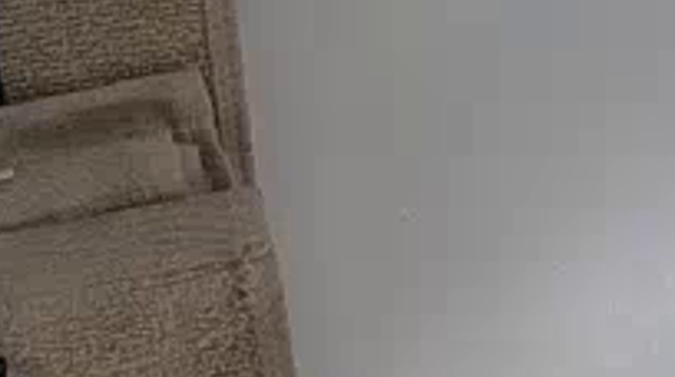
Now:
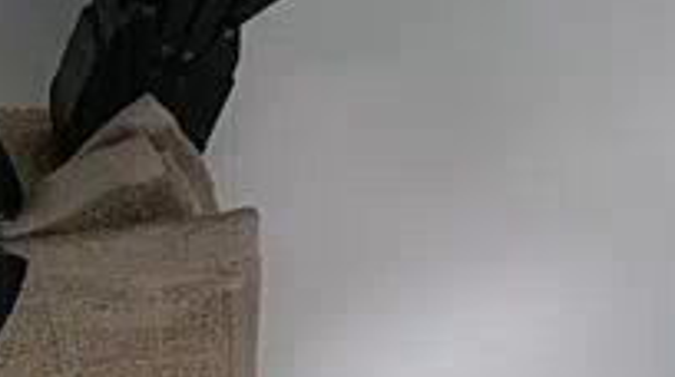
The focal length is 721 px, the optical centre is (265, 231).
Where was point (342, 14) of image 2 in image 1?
out of view
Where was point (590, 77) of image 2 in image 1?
out of view
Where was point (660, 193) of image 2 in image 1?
out of view
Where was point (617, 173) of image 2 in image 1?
out of view
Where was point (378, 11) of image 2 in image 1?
out of view
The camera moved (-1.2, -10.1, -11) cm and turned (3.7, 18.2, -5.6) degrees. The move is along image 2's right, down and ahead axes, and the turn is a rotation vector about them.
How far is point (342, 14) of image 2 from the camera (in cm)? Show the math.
Match in image 1: out of view, so can't triangulate
Depth ~ 32.4 cm
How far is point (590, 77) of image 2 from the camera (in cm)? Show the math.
Match in image 1: out of view, so can't triangulate
Depth ~ 39.4 cm
